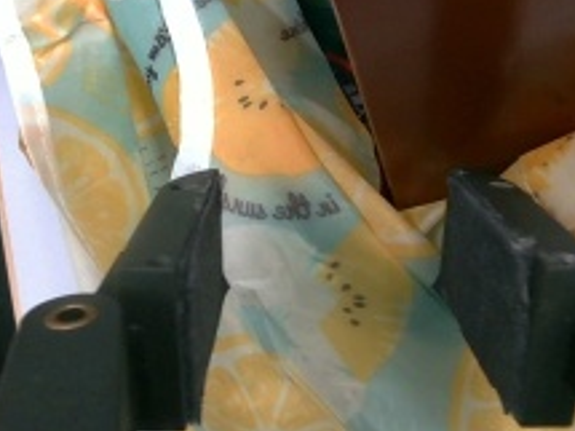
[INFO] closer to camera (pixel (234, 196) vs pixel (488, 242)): Pixel (488, 242)
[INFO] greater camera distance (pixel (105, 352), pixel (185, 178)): Pixel (185, 178)
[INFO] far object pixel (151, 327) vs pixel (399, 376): Pixel (399, 376)
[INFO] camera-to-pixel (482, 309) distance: 8.8 centimeters
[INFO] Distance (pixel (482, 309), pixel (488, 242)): 1.1 centimeters
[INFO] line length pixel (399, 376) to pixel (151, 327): 6.8 centimeters
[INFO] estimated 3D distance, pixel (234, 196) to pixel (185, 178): 1.6 centimeters
